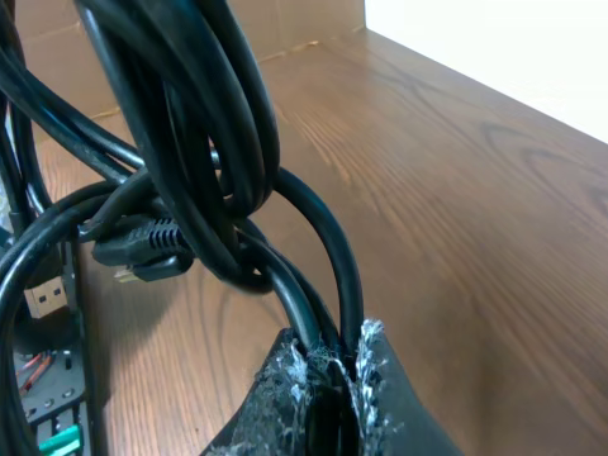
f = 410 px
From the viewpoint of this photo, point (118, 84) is 8.1 cm away.
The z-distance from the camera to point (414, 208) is 54.8 cm.
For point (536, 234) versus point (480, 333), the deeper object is point (536, 234).
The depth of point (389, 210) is 55.4 cm.
